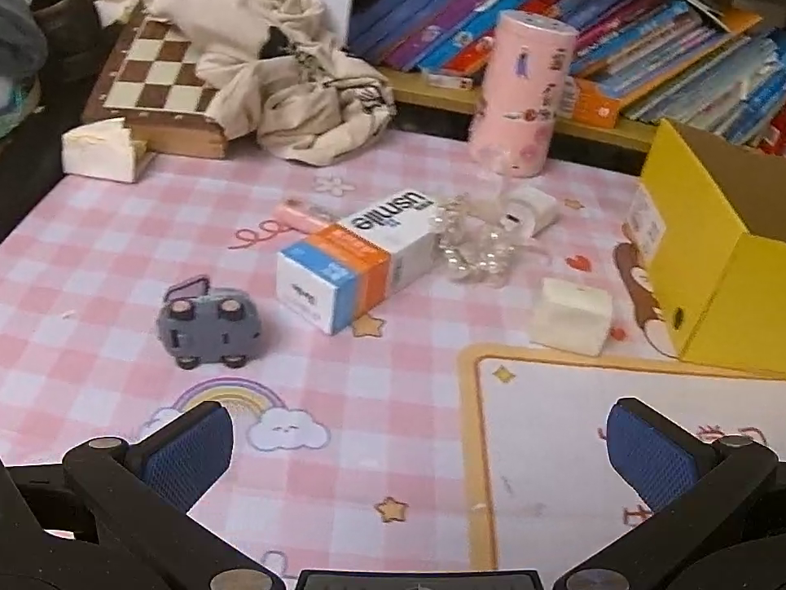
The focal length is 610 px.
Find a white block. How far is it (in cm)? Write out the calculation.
Pixel: (572, 316)
Edge pixels: (564, 349), (580, 285)
Size in pixels = sqrt((580 - 564)^2 + (349 - 285)^2) = 66 px
Actual size: about 4.6 cm
Depth = focal length * actual size / size in pixels = 610 * 4.6 / 66 = 42.5 cm
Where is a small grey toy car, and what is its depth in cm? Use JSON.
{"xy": [205, 323], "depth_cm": 33.3}
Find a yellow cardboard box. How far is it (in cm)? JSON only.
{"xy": [775, 268], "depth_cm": 37.7}
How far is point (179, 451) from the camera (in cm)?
10.9
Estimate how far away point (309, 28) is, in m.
0.583
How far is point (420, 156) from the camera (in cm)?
63.4
